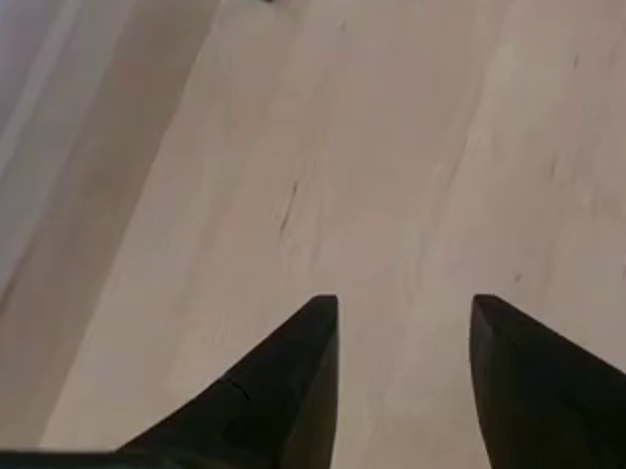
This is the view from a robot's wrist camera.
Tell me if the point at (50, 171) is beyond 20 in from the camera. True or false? false
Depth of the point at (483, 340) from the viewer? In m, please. 0.10
